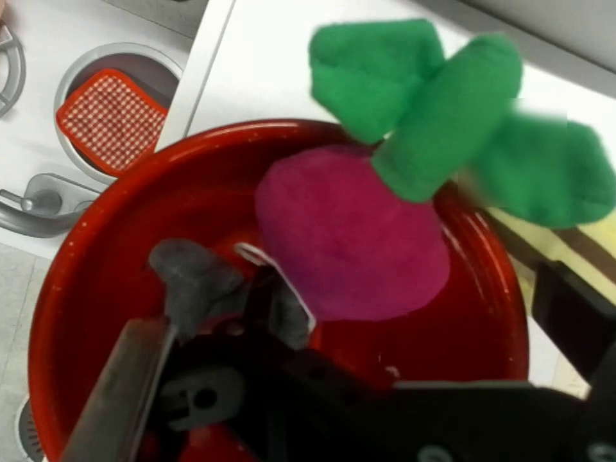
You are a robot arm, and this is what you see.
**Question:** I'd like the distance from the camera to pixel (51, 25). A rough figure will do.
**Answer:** Pixel (51, 25) appears at a camera distance of 22 inches.

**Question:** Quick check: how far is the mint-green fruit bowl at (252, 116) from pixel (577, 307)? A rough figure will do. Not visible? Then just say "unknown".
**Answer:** unknown

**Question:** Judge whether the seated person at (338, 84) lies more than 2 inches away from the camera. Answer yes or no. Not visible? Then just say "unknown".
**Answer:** unknown

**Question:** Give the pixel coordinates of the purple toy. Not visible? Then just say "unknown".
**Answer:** (356, 234)

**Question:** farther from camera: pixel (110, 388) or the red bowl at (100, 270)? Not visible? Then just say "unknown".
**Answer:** Depth comparison of pixel (110, 388) and the red bowl at (100, 270): the farther is the red bowl at (100, 270).

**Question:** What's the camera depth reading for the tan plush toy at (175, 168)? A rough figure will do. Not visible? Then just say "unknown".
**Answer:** unknown

